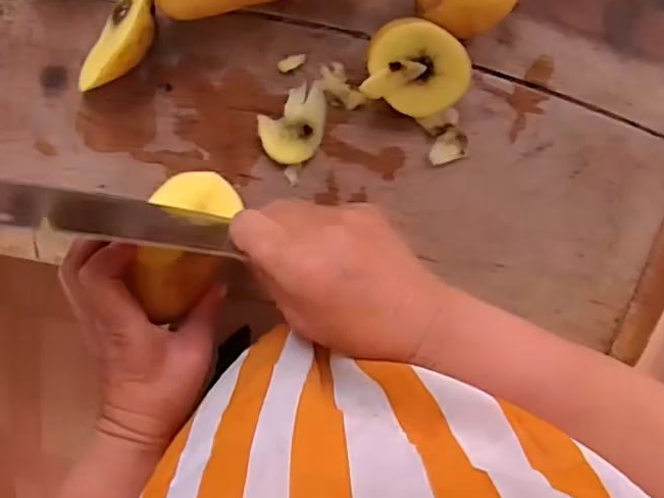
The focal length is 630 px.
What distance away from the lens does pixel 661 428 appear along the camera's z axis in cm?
26.2

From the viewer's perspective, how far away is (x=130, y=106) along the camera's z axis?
39.4 cm

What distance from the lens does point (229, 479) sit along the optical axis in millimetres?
229

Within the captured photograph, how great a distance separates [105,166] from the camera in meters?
0.403

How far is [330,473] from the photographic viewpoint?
0.220m
